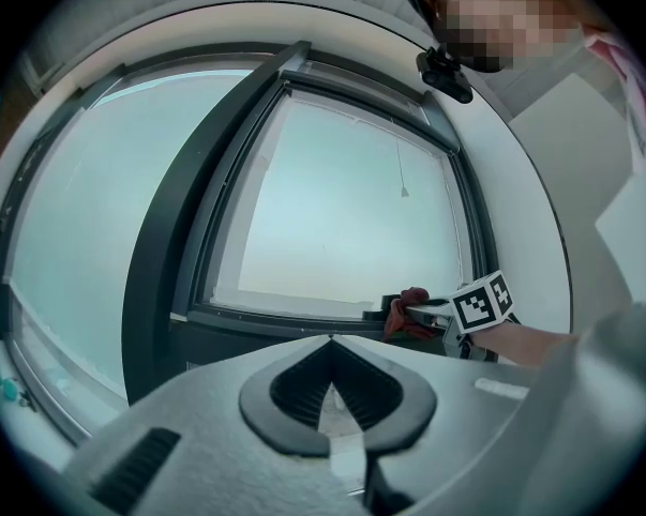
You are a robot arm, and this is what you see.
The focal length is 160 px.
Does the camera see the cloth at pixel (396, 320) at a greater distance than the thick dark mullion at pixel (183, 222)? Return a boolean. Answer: True
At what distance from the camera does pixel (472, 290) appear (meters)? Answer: 0.175 m
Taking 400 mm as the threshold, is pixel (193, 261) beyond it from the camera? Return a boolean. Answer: False
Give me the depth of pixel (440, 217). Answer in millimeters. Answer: 527 mm
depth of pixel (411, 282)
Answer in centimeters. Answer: 42.6 cm
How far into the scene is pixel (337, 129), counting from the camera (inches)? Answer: 19.3 in
